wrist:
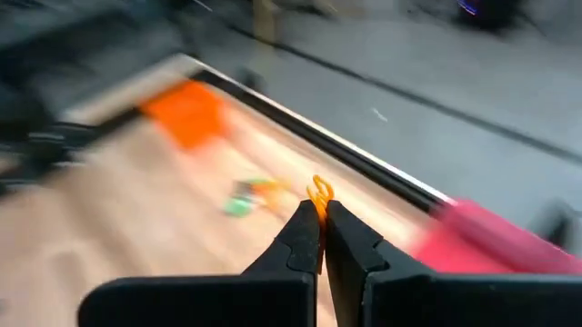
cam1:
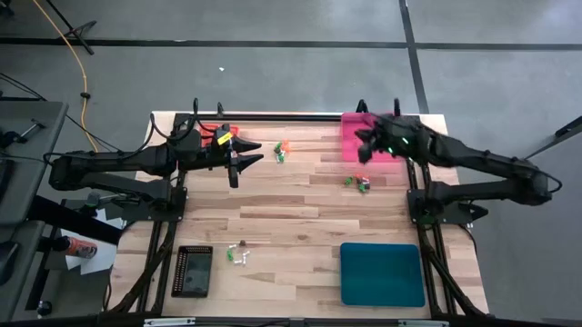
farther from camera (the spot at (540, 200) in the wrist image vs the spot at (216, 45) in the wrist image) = The spot at (216, 45) in the wrist image
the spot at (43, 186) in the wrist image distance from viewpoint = 1.8 ft
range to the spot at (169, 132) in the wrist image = 1.7 ft
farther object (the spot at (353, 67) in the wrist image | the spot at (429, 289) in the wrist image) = The spot at (353, 67) in the wrist image
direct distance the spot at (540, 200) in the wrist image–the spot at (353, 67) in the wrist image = 4.8 ft
